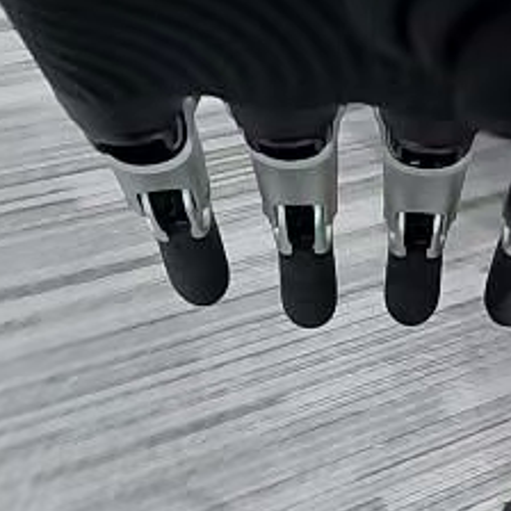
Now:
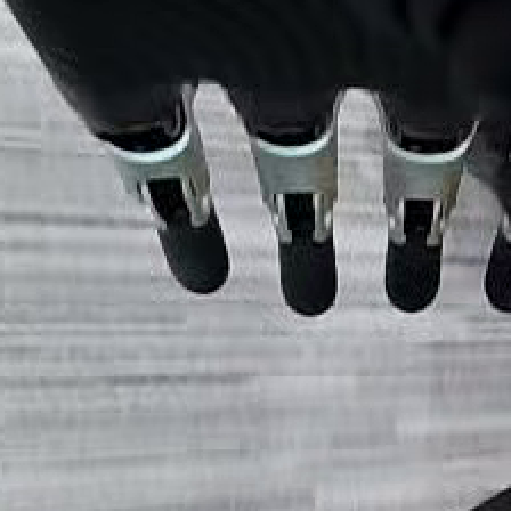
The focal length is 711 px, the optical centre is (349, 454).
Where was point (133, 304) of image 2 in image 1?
[145, 354]
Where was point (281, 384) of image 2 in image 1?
[317, 392]
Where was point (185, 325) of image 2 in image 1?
[203, 361]
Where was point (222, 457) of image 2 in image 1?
[282, 486]
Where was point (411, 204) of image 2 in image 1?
on the gripper
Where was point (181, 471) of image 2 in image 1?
out of view
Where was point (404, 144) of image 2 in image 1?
on the gripper
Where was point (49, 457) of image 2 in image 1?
out of view
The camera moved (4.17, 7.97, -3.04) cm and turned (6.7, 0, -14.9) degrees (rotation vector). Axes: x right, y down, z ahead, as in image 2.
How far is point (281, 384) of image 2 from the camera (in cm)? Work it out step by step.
Same point in image 1: (317, 392)
Lens distortion: small
With the camera's turn undone = (317, 392) rotated by (-6.7, 0, 14.9) degrees = (323, 468)
Shift in y = 468 - 384 = 84 px
Pixels from centre = 468 - 454 = 14 px
Depth = (focal length × move down - pixels from centre × move ahead) / shift = (711 × 7.97 - 14 × (-3.04)) / 84 = (5666.67 - (-42.56)) / 84 = 5709.23 / 84 = 68.0 cm
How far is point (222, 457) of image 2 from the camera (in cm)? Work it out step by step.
Same point in image 1: (282, 486)
Lens distortion: small
With the camera's turn undone = (282, 486) rotated by (-6.7, 0, 14.9) degrees = (264, 551)
Shift in y = 551 - 457 = 94 px
Pixels from centre = 551 - 454 = 97 px
Depth = (focal length × move down - pixels from centre × move ahead) / shift = (711 × 7.97 - 97 × (-3.04)) / 94 = (5666.67 - (-294.88)) / 94 = 5961.55 / 94 = 63.4 cm
